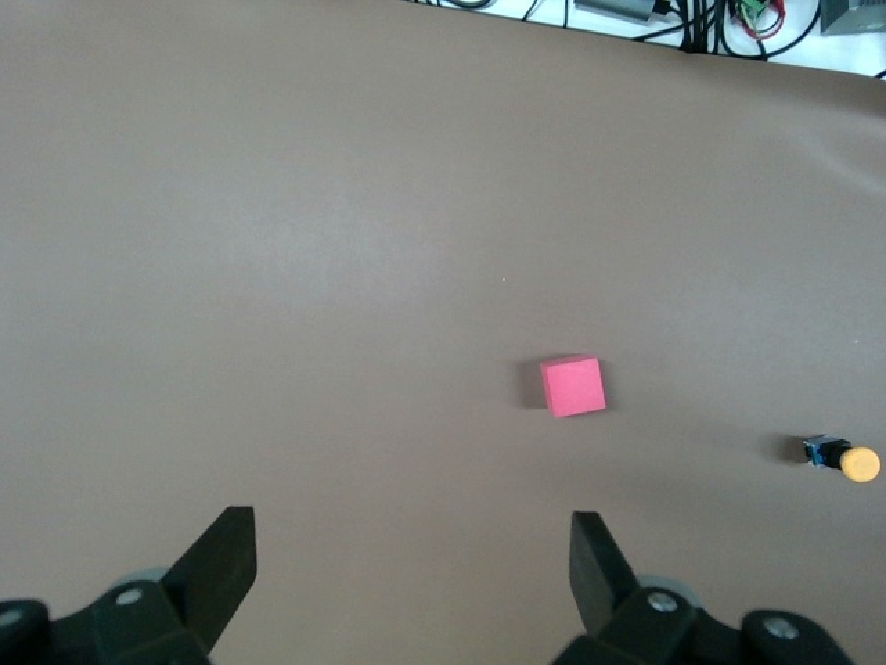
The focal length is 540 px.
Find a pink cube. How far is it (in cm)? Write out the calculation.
Pixel: (573, 381)
Edge pixels: (546, 390), (601, 380)
Apparent size = √((601 - 546)² + (390 - 380)²) = 56 px
True size ≈ 6.2 cm
Distance from the camera = focal length × true size / apparent size = 540 × 6.2 / 56 = 59.8 cm
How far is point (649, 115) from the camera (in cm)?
64.8
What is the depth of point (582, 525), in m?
0.141
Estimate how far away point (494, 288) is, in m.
0.670
